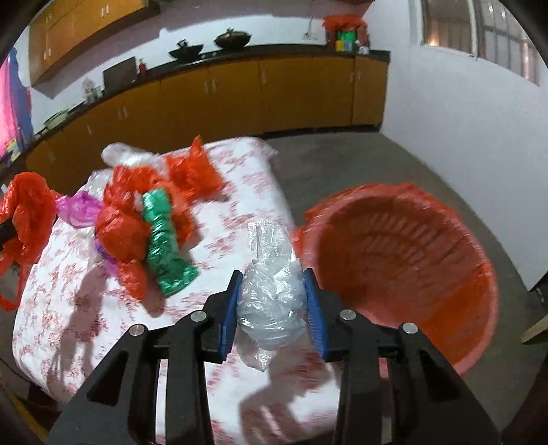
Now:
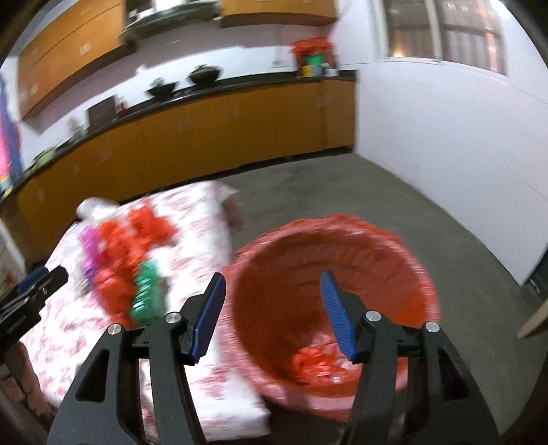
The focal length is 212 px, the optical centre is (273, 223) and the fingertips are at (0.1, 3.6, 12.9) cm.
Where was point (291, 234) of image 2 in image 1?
[366, 198]
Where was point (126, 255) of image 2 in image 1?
[169, 206]
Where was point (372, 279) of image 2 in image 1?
[428, 256]
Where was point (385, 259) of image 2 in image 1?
[445, 235]
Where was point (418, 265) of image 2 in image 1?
[478, 244]
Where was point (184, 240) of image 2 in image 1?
[237, 195]
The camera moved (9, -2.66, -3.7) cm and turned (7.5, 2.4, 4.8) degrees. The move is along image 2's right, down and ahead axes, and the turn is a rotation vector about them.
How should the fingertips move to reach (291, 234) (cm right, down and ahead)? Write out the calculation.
Match in image 1: (366, 198)
Lens distortion: too large to triangulate
Depth: about 33.5 cm
Right of the camera = (x - centre x) * depth / focal length = (291 - 273) * 33.5 / 212 = 2.8 cm
Down from the camera = (y - centre y) * depth / focal length = (234 - 223) * 33.5 / 212 = 1.7 cm
Offset = (right, down, depth) - fingertips = (2.8, 1.7, 33.5) - (0.1, 3.6, 12.9) = (2.7, -1.9, 20.6) cm
Would the fingertips close on that exact spot? no
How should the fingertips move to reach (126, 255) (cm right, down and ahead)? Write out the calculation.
Match in image 1: (169, 206)
Lens distortion: too large to triangulate
Depth: about 26.1 cm
Right of the camera: about -22.4 cm
Down from the camera: about 4.9 cm
Offset = (right, down, depth) - fingertips = (-22.4, 4.9, 26.1) - (0.1, 3.6, 12.9) = (-22.5, 1.3, 13.2) cm
Would the fingertips close on that exact spot? no
